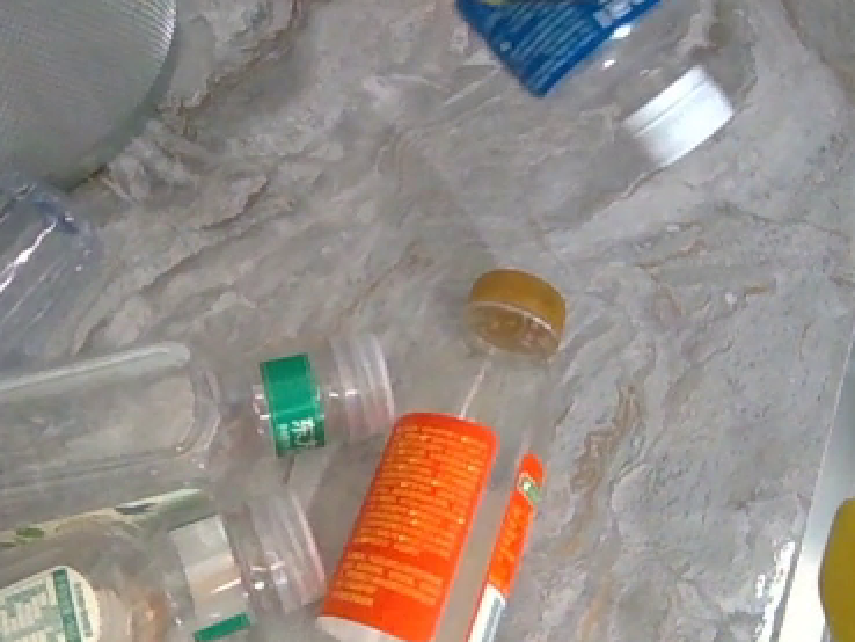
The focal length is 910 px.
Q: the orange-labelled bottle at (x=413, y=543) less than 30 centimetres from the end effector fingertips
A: Yes
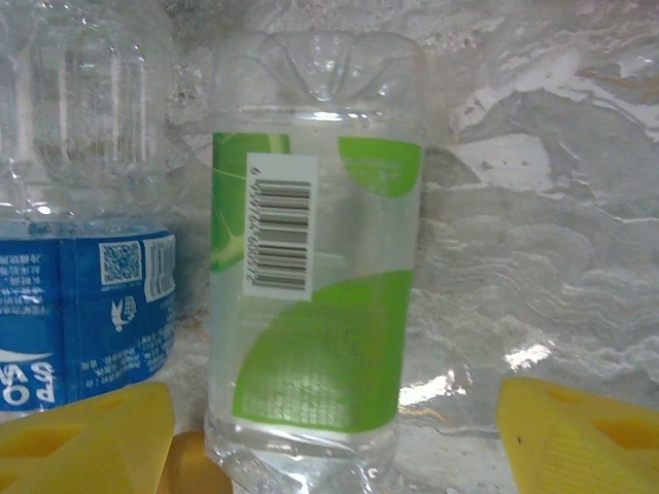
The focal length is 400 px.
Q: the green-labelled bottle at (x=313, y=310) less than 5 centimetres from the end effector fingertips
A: Yes
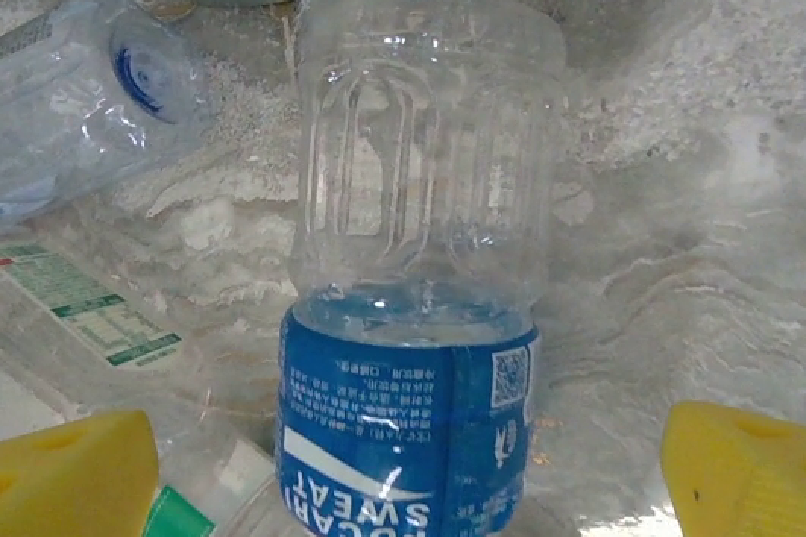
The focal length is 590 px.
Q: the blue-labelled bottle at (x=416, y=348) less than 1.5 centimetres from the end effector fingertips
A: No
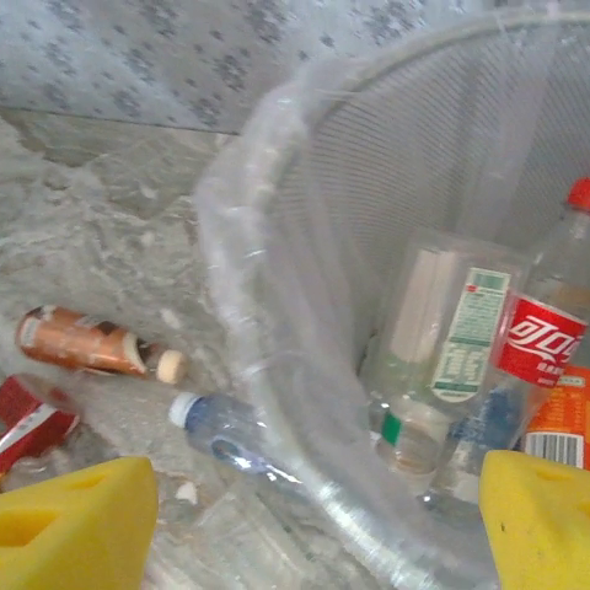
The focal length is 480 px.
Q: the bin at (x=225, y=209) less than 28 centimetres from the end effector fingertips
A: Yes
